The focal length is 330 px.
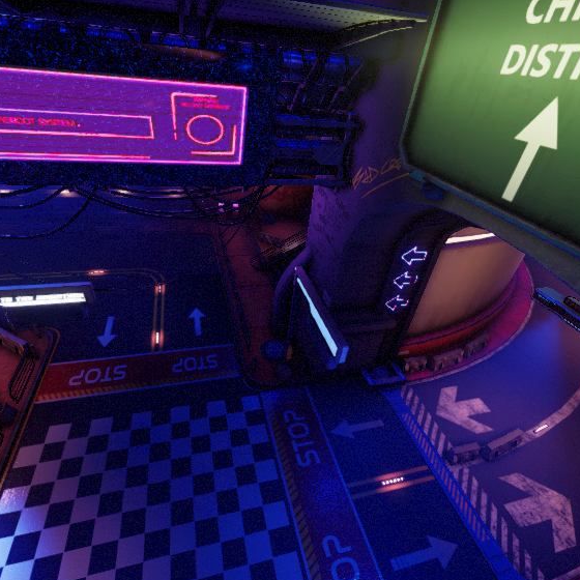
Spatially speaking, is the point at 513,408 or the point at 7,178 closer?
the point at 7,178

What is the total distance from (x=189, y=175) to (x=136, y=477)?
12.6 m

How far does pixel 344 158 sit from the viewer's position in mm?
13873

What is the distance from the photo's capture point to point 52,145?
9995 mm

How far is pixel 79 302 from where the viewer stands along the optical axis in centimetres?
1258

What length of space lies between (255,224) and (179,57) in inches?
999

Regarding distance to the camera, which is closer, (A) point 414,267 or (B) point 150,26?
(B) point 150,26

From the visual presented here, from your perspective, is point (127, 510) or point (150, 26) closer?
point (150, 26)

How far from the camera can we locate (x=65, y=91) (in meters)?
9.02

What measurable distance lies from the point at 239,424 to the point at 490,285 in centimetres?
1848

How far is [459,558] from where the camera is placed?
12830mm

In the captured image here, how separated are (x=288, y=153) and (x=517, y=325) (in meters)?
23.2

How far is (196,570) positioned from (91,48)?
16556mm

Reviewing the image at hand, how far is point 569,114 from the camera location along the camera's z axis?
5667 mm

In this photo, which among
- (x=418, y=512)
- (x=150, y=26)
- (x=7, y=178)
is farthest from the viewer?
(x=418, y=512)

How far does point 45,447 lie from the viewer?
14.2m

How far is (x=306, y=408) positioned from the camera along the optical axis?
17.6 m

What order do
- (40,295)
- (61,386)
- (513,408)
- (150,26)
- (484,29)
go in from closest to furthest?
(484,29)
(150,26)
(40,295)
(61,386)
(513,408)

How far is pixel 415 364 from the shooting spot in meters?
20.4

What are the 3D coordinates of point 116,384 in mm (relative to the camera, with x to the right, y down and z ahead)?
(-9408, 5134, 17424)

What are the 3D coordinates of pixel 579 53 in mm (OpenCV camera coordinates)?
(4524, -3705, 5483)

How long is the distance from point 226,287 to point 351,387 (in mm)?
12303

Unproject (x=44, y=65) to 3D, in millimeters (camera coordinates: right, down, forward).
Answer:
(-6394, -5808, 8463)
